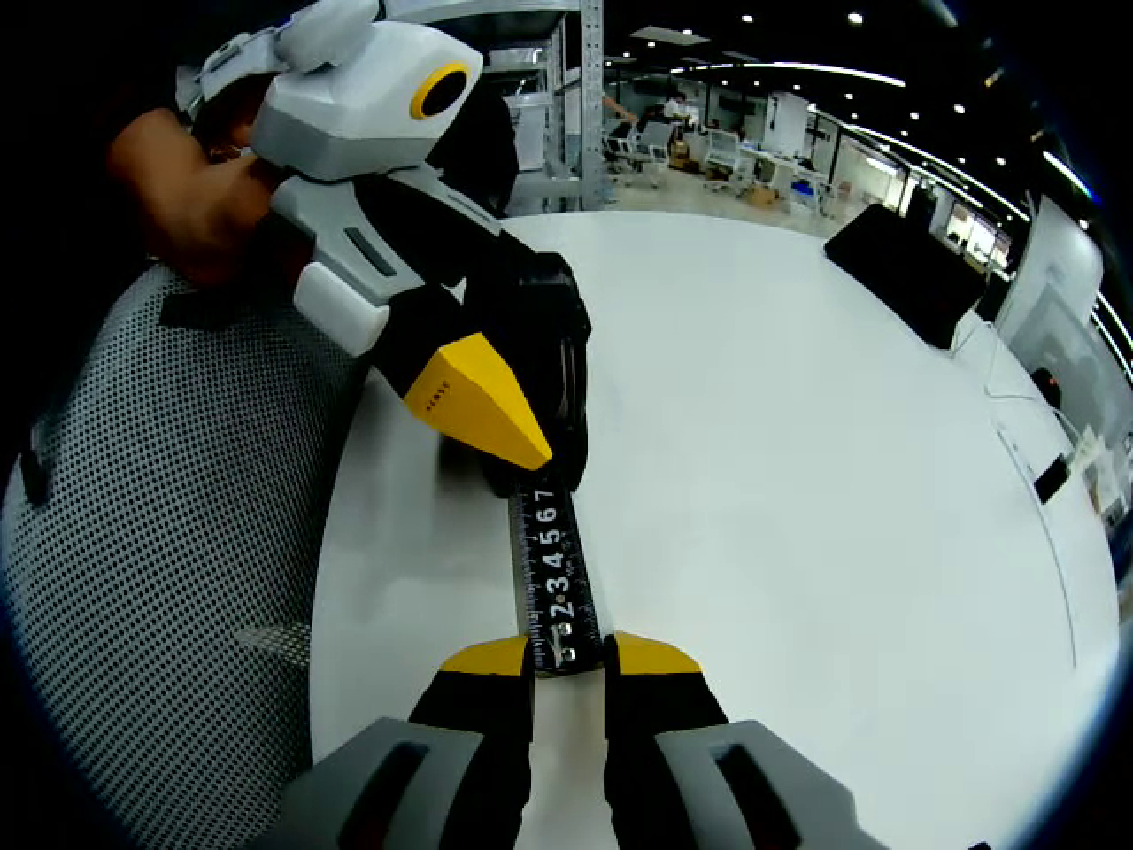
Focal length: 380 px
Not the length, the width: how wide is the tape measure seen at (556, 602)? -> 0.9in.
